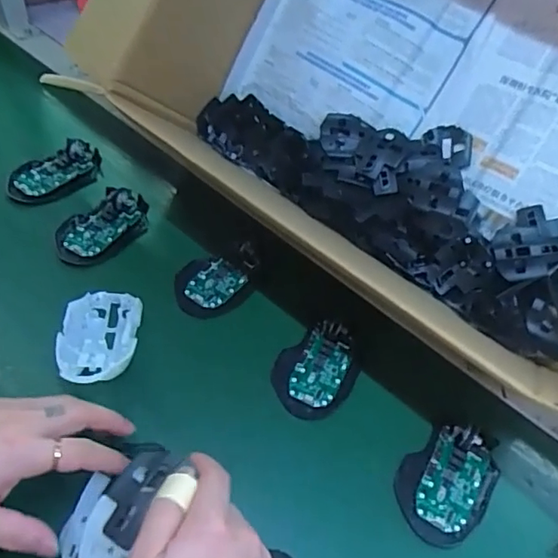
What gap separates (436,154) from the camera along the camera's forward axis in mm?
617

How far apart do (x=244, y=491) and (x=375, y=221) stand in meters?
0.30

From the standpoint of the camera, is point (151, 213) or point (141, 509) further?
point (151, 213)

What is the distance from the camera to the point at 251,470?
0.47 m

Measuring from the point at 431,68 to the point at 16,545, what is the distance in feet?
1.98

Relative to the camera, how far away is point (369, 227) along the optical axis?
58.9 centimetres

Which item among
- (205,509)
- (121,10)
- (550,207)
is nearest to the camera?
(205,509)

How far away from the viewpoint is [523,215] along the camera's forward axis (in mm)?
572

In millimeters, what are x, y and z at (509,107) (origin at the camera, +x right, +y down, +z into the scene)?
(247, -184, 591)

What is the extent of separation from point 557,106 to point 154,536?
543 millimetres

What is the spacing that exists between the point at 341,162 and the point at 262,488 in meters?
0.35

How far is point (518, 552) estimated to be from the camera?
453mm

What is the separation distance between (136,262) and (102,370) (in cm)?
16.0

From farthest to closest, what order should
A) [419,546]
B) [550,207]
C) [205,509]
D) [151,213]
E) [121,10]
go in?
[121,10] → [151,213] → [550,207] → [419,546] → [205,509]

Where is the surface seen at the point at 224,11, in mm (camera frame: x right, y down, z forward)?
(-84, -412, 850)

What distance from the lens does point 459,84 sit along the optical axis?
61.7 centimetres

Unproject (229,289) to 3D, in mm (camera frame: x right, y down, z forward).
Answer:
(-52, 12, 583)

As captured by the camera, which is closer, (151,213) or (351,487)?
(351,487)

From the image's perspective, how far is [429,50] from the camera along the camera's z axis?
2.051 ft

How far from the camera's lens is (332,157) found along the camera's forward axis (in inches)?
24.65

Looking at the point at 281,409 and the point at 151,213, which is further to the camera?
the point at 151,213

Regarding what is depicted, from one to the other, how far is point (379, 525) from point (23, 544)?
27.0cm

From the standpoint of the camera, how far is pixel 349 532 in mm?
449
